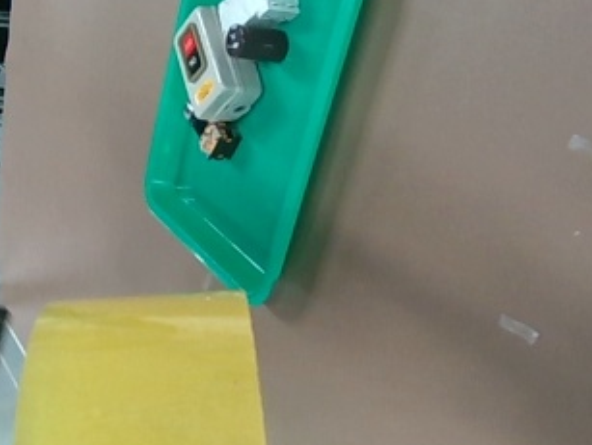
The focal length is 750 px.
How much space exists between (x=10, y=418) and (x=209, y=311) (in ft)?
2.545

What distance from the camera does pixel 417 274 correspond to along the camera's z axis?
0.601 metres

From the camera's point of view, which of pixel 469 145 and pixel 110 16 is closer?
pixel 469 145

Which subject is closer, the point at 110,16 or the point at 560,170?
the point at 560,170

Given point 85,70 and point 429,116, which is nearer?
point 429,116

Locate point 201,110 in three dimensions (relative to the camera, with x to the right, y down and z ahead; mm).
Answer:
(-94, -109, 741)

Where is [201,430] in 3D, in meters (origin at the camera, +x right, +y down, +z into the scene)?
(-0.019, 0.041, 0.143)

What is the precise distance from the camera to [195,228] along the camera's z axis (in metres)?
0.815

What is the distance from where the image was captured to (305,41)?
682 millimetres

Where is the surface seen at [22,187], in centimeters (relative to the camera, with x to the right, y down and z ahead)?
(-50.5, -6.5, 133.8)

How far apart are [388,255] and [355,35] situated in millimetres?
185

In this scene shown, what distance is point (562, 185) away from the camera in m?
0.505

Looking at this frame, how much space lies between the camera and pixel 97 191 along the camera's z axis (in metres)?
1.076

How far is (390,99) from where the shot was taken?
24.39 inches

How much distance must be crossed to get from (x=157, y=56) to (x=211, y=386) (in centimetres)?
81.7

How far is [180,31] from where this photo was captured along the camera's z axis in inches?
30.11

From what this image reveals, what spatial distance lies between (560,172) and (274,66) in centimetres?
30.7

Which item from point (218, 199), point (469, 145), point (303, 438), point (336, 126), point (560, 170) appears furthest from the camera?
point (218, 199)

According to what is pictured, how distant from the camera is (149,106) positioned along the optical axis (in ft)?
3.086

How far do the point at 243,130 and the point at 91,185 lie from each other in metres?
0.414

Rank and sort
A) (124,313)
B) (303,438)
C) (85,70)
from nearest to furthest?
(124,313) → (303,438) → (85,70)

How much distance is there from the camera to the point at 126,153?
0.995 metres

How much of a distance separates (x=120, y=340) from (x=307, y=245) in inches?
21.52
